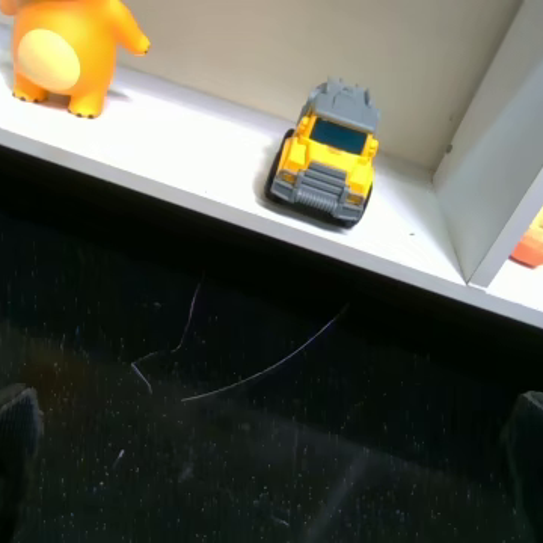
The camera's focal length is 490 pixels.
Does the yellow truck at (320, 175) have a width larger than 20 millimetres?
Yes.
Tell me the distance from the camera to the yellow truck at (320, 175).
About 283 millimetres.
